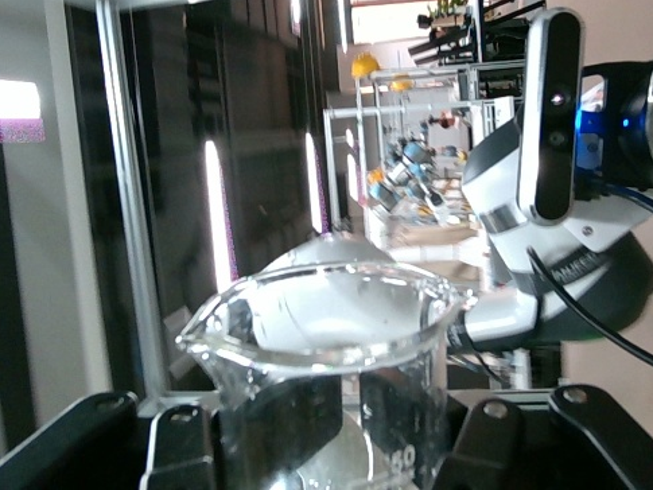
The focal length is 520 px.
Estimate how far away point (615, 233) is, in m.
0.286
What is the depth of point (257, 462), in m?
0.090
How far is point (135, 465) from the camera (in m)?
0.096
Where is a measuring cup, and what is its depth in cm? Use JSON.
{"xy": [322, 356], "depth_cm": 10.4}
